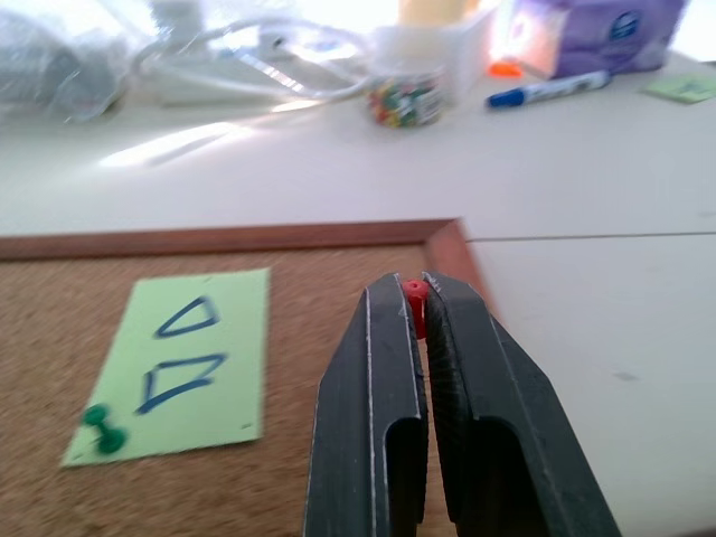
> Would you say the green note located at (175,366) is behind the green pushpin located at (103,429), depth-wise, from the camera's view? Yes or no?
Yes
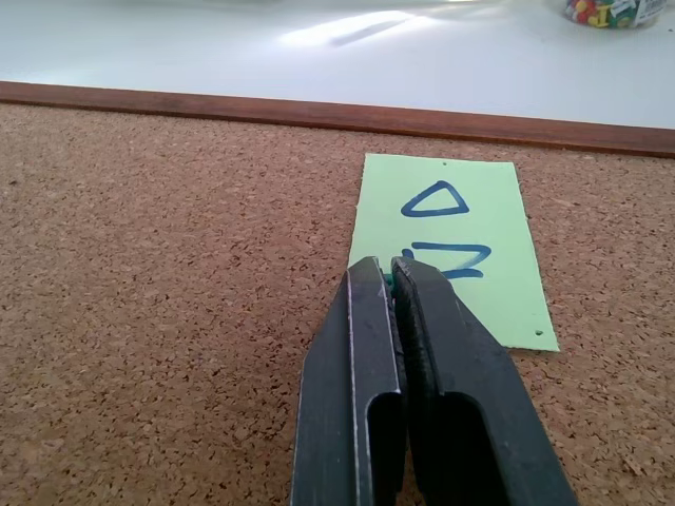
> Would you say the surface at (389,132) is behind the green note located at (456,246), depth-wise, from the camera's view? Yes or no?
Yes
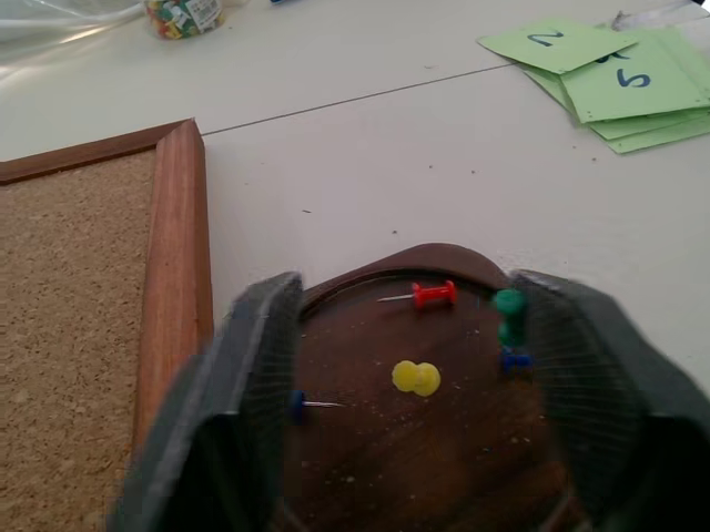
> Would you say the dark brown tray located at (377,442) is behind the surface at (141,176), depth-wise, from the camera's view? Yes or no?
No
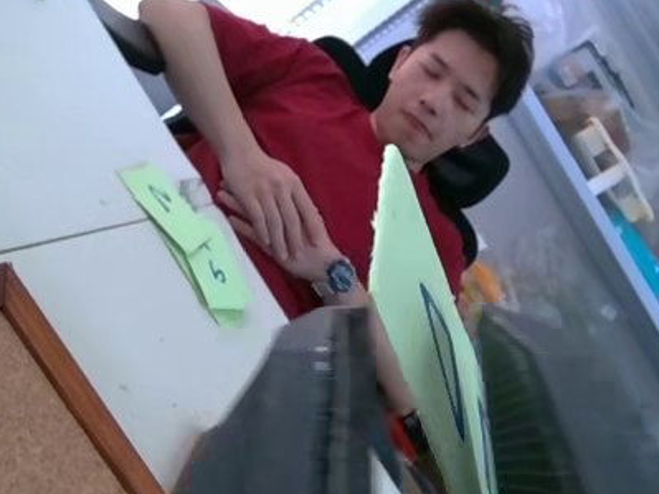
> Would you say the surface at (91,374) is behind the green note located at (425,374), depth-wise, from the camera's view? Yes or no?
Yes
